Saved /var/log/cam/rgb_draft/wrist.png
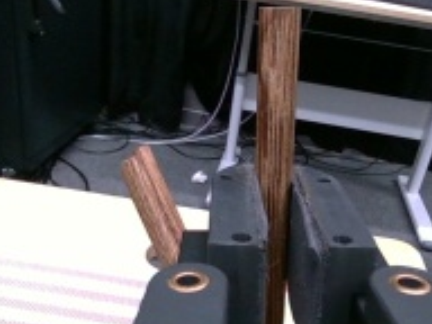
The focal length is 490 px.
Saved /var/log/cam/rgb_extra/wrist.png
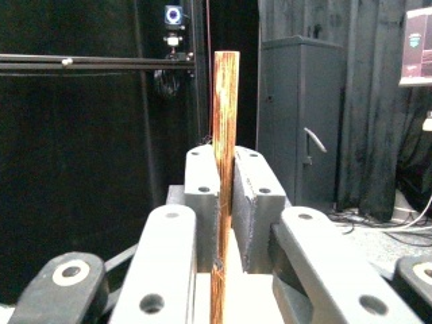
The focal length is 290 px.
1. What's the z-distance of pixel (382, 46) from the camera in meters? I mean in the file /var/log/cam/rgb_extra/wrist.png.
1.75 meters
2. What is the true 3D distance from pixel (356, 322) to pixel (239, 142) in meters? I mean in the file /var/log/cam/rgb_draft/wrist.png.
2.06 meters
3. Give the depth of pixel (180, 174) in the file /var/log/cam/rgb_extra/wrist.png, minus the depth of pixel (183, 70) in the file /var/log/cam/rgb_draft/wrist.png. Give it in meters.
-0.57 meters
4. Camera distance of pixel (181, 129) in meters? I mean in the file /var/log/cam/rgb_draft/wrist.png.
2.22 meters
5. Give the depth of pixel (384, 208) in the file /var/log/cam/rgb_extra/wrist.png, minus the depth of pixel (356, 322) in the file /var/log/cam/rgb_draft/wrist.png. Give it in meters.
1.86 meters
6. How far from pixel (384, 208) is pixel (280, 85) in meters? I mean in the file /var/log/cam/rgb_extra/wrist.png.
1.11 meters
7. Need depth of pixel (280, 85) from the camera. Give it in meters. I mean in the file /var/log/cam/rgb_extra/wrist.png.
1.49 meters
